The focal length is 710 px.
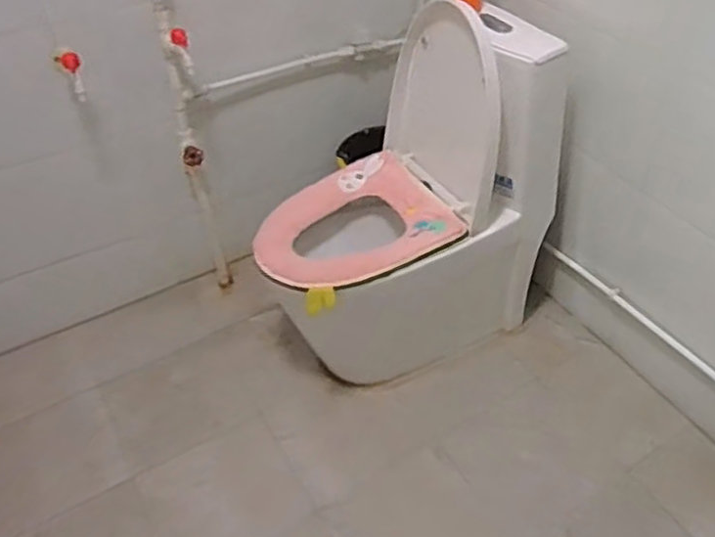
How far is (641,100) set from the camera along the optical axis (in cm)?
142.2

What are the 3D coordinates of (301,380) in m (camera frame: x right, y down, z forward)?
(-0.113, 0.246, 1.675)

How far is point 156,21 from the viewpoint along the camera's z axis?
4.958 feet

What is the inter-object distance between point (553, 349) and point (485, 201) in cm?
48.2

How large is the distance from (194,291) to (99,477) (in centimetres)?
52.6

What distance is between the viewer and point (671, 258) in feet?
4.839

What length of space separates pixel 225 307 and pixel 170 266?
17.6 cm

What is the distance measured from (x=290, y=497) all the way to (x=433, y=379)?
0.421 meters

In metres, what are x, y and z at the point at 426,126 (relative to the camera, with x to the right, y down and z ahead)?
(0.161, -0.316, 1.536)

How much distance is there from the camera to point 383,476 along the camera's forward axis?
154.3 centimetres

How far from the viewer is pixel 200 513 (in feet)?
4.875

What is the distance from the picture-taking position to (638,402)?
62.00 inches

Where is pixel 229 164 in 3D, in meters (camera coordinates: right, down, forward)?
(-0.309, -0.268, 1.812)

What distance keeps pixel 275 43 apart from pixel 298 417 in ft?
2.841

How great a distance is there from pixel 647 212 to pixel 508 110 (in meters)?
0.423

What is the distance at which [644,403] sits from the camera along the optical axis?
1568 millimetres

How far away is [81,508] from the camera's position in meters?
1.510

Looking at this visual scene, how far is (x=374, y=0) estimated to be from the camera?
1.691m
